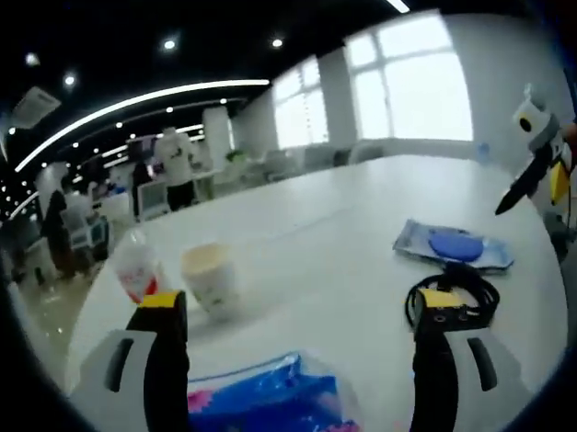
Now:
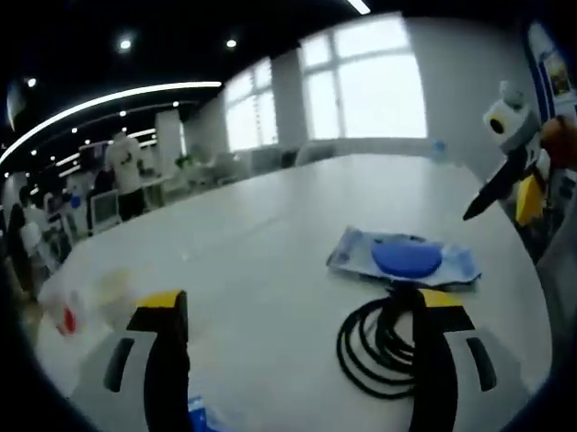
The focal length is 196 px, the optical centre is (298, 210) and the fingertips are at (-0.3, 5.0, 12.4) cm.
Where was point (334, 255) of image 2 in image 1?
[398, 241]
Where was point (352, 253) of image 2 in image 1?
[413, 239]
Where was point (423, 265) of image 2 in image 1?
[469, 251]
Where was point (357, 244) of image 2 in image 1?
[416, 233]
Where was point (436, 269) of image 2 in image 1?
[479, 256]
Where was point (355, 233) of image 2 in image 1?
[414, 224]
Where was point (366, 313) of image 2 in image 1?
[426, 285]
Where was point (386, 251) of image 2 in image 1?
[440, 240]
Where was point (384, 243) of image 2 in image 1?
[437, 233]
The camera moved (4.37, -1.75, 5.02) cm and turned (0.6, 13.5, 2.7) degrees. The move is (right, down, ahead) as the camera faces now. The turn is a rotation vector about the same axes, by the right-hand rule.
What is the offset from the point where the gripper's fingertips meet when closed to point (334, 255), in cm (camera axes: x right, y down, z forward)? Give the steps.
Match in image 1: (398, 241)
Lens distortion: small
Without the rotation = (398, 241) rotated by (-0.6, -13.5, -2.7) degrees = (347, 237)
Parallax in y = 237 - 255 = -18 px
Pixels from centre = 237 - 210 = 27 px
Depth = (focal length · move down - pixels from centre · move ahead) / parallax = (196 · (-1.75) - 27 · 5.02) / (-18) = (-343 - 135.54) / (-18) = -478.54 / (-18) = 26.6 cm
Right of the camera ≈ 5.0 cm
Down from the camera ≈ 6.4 cm
From the fingertips = (right, down, depth) - fingertips = (5.0, 6.4, 26.6) - (-0.3, 5.0, 12.4) = (5.3, 1.4, 14.2) cm
Would the fingertips close on that exact spot? no
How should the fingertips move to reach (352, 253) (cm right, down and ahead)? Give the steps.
Match in image 1: (413, 239)
Lens distortion: too large to triangulate
Estimated depth ≈ 27.0 cm
Right of the camera ≈ 7.9 cm
Down from the camera ≈ 6.2 cm
From the fingertips = (right, down, depth) - fingertips = (7.9, 6.2, 27.0) - (-0.3, 5.0, 12.4) = (8.2, 1.2, 14.6) cm
Would the fingertips close on that exact spot? no
